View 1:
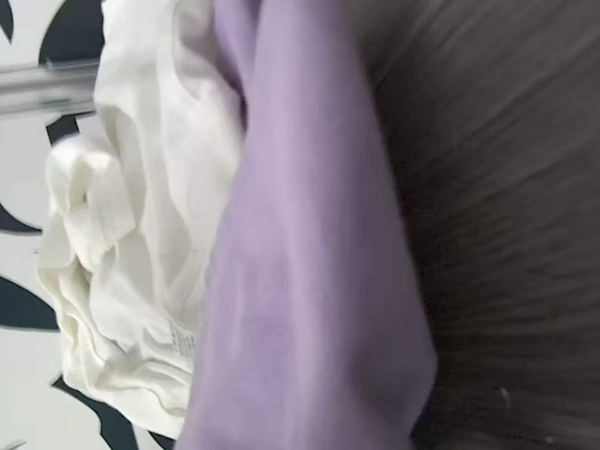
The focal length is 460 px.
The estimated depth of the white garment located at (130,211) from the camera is 0.23 m.
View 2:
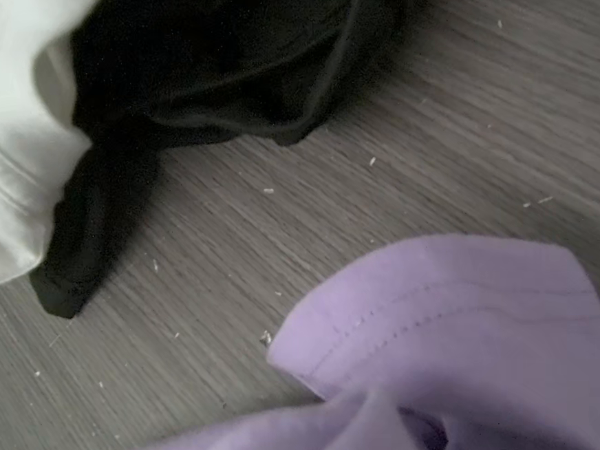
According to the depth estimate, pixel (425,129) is 0.16 m from the camera.
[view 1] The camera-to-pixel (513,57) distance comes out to 0.08 m.
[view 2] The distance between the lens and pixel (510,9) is 0.16 m.
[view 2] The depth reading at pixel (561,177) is 0.14 m.
